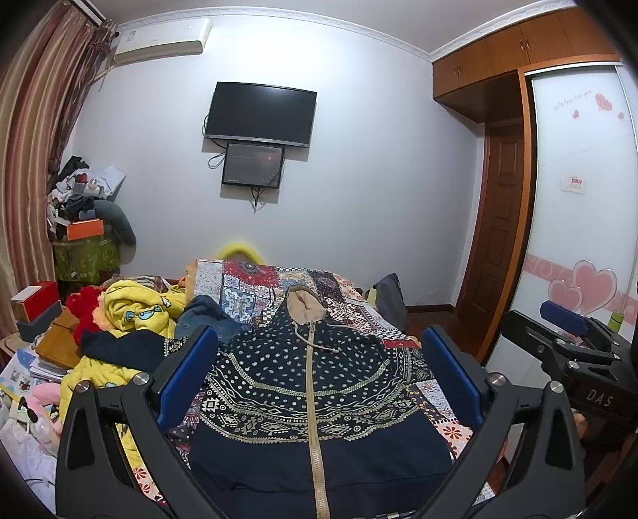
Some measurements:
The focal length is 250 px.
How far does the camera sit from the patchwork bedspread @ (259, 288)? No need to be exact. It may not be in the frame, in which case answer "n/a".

91 cm

